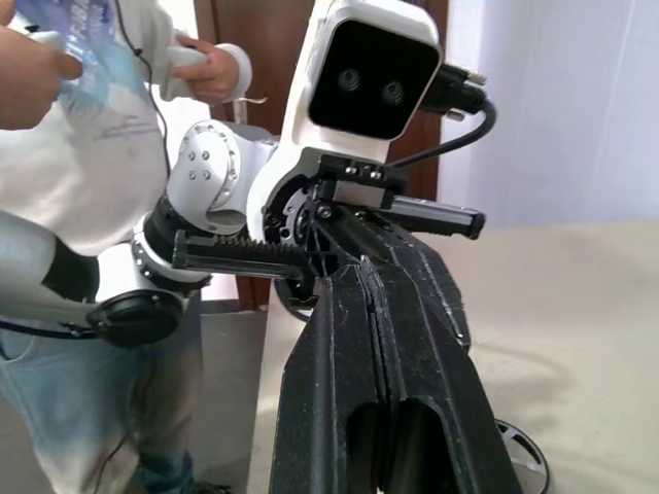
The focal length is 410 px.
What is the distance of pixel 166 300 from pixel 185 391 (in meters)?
0.596

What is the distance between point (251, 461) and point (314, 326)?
29.6 cm

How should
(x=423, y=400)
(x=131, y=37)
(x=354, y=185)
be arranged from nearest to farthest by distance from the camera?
(x=423, y=400) < (x=354, y=185) < (x=131, y=37)

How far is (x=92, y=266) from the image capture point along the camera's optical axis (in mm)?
289

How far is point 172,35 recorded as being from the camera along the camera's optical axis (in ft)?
1.984

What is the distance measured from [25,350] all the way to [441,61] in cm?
58.5

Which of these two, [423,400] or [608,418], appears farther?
[608,418]

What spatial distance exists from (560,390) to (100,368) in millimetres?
584

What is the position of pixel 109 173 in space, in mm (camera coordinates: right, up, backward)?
(-269, 93, -504)

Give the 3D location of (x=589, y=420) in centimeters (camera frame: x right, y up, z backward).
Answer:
(22.2, -14.5, -33.8)

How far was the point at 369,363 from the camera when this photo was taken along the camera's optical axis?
0.205ft

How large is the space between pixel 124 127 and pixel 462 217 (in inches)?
19.24

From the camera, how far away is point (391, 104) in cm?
15.2

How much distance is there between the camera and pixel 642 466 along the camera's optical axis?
11.76 inches

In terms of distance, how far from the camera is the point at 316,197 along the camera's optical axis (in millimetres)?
148

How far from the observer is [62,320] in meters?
0.296

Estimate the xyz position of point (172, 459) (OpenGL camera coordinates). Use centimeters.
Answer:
(-32.9, -45.6, -86.9)

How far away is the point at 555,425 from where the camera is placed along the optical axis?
335 millimetres

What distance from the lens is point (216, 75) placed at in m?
0.607

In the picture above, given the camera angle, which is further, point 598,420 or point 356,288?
point 598,420

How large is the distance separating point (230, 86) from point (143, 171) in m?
0.193

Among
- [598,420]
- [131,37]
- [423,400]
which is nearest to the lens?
[423,400]

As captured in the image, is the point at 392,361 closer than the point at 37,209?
Yes
